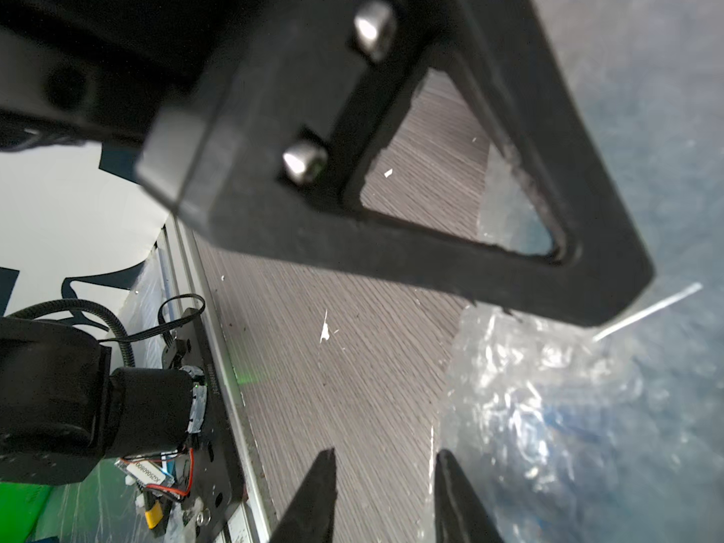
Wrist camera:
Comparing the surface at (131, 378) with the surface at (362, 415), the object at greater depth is the surface at (131, 378).
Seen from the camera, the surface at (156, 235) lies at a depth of 0.573 metres.
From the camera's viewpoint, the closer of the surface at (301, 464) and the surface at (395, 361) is the surface at (395, 361).
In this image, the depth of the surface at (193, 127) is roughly 0.053 metres.
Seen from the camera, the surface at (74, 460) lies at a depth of 0.231 metres.
